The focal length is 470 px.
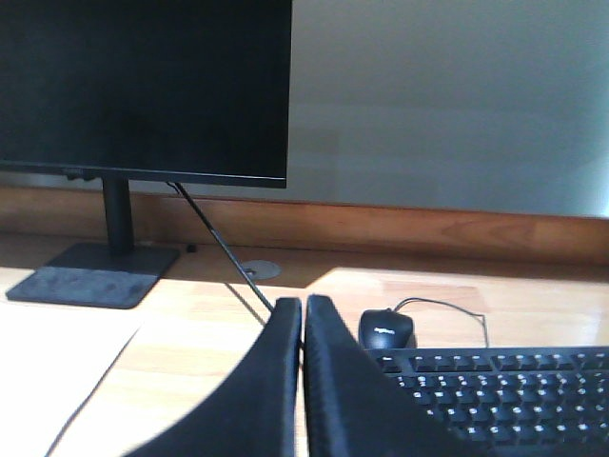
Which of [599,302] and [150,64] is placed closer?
[150,64]

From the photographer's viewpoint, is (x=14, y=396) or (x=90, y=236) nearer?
(x=14, y=396)

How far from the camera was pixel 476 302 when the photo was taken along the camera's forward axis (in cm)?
62.2

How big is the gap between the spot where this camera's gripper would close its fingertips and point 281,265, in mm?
595

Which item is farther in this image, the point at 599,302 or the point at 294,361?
the point at 599,302

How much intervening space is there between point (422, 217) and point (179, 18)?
45.2cm

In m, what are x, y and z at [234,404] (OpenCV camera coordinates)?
(-0.011, 0.028, 0.070)

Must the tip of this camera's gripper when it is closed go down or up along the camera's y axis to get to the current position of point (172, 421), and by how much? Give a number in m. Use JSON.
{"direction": "down", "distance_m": 0.147}

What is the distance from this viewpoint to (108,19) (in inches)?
20.93

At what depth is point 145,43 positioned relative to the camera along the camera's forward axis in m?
0.535

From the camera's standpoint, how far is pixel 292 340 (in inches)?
3.65

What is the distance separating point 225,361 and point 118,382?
0.104 metres

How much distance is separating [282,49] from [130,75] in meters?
0.180

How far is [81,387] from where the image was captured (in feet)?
1.439

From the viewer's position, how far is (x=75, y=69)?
550mm

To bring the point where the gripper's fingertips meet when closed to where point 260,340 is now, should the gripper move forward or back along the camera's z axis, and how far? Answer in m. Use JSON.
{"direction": "back", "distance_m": 0.031}

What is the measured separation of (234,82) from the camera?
0.537m

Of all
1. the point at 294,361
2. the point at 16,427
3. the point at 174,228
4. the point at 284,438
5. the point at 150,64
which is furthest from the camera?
the point at 174,228

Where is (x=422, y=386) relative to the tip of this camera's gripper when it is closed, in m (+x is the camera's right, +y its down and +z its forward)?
(0.102, 0.119, 0.291)

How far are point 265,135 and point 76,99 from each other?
0.758 feet

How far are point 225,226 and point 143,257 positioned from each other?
138mm

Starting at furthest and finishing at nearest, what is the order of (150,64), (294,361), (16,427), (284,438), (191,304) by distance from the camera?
(191,304)
(150,64)
(16,427)
(294,361)
(284,438)

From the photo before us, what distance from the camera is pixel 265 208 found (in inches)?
29.79

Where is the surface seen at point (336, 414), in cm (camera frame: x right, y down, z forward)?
(0.4, 2.9, 6.8)

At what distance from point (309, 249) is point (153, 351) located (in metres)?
0.329

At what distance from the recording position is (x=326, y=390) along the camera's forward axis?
77mm

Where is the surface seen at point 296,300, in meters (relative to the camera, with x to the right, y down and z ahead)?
(-0.002, 0.020, 0.109)
